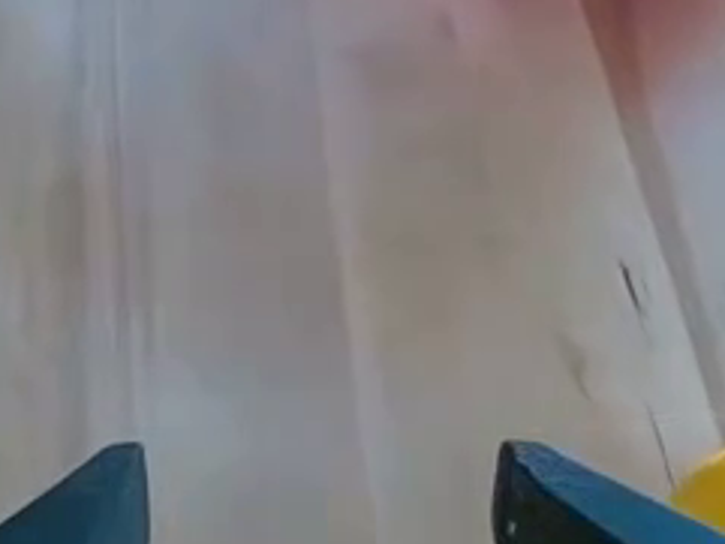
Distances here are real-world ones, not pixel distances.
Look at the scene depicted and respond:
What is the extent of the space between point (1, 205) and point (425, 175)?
0.112m

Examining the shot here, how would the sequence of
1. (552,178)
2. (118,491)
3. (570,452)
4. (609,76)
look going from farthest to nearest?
(609,76) → (552,178) → (570,452) → (118,491)

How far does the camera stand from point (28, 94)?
10.07 inches

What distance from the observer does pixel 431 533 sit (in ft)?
0.700

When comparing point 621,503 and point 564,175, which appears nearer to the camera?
point 621,503

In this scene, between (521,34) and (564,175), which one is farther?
(521,34)

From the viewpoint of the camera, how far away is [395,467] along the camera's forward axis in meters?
0.220

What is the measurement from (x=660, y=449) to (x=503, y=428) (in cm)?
3.8

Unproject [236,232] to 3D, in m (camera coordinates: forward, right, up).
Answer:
(0.245, -0.032, 0.010)

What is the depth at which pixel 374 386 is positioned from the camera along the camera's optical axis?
230 mm

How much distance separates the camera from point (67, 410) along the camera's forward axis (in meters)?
0.210

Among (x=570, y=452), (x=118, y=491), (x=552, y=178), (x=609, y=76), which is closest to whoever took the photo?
(x=118, y=491)

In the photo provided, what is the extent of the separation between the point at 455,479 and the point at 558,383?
3.8cm

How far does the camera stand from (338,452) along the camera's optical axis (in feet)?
0.718

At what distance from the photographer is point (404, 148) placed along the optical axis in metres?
0.273

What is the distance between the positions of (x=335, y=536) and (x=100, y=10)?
16.5 centimetres

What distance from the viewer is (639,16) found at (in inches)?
12.73

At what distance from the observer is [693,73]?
1.030 ft

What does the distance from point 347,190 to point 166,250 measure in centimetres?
5.2

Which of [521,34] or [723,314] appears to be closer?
[723,314]

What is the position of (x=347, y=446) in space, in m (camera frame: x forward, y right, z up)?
(0.220, -0.004, -0.040)

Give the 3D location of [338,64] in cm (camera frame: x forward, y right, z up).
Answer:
(28.5, -0.8, 5.9)

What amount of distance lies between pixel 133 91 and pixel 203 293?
0.067 metres
